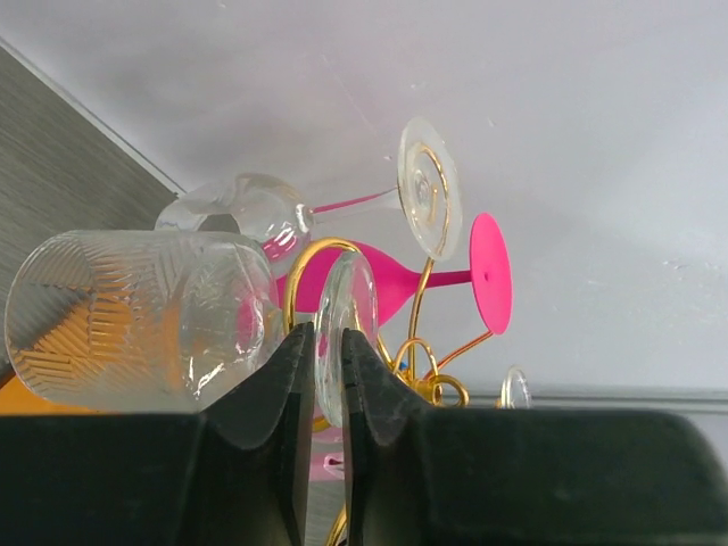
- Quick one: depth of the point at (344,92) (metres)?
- Roughly 0.416 metres.
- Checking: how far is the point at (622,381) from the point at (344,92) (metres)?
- approx 0.743 metres
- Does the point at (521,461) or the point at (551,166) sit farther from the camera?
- The point at (551,166) lies farther out.
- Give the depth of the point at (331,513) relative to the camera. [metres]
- The point at (331,513) sits about 0.724 metres away.
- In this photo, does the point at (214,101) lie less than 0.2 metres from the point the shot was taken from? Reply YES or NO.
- NO
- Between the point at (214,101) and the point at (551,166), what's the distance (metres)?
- About 0.314 metres apart.
